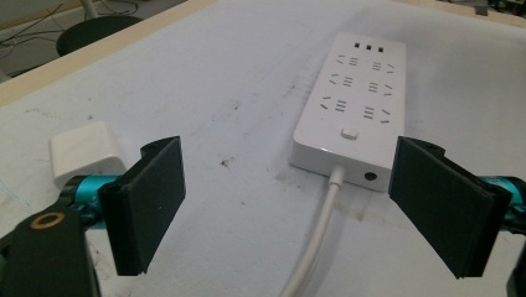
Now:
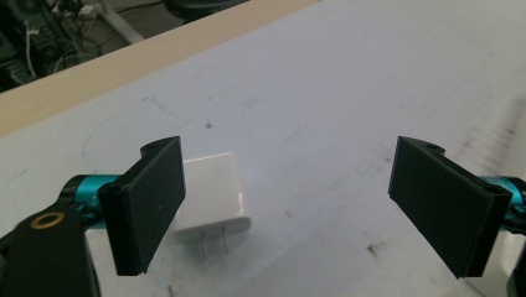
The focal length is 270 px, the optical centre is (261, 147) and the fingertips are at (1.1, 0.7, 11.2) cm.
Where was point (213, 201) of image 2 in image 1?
[86, 154]
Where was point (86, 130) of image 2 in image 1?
out of view
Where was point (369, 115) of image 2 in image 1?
[222, 84]
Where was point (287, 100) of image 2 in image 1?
[157, 88]
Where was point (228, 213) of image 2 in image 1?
[99, 157]
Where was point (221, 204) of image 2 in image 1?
[92, 154]
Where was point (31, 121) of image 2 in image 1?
out of view
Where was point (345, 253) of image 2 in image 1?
[204, 169]
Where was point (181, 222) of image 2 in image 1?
[58, 171]
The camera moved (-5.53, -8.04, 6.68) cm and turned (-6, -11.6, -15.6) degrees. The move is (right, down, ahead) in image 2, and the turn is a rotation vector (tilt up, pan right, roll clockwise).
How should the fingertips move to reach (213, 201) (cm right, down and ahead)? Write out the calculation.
Match in image 1: (86, 154)
Lens distortion: small
Without the rotation = (86, 154) rotated by (6, 11.6, 15.6) degrees = (161, 90)
Shift in y = 90 − 201 = -111 px
Pixels from centre = 90 − 147 = -57 px
Depth = (focal length × move down − pixels from centre × move ahead) ÷ shift = (270 × (-8.04) − (-57) × 6.68) ÷ (-111) = (-2170.8 − (-380.76)) ÷ (-111) = -1790.04 ÷ (-111) = 16.1 cm
Right of the camera = (x − centre x) × depth ÷ focal length = (213 − 261) × 16.1 ÷ 270 = -2.9 cm
Down from the camera = (y − centre y) × depth ÷ focal length = (201 − 147) × 16.1 ÷ 270 = 3.2 cm
Offset = (right, down, depth) − fingertips = (-2.9, 3.2, 16.1) − (1.1, 0.7, 11.2) = (-4.0, 2.5, 4.9) cm
If I closed now, would that point be between the fingertips? no
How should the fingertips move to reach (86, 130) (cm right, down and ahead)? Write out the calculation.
Match in image 1: out of view, so can't triangulate
Estimated depth ≈ 22.2 cm
Right of the camera ≈ -14.6 cm
Down from the camera ≈ -1.4 cm
Offset = (right, down, depth) − fingertips = (-14.6, -1.4, 22.2) − (1.1, 0.7, 11.2) = (-15.7, -2.1, 11.0) cm
If I closed now, would that point be between the fingertips? no
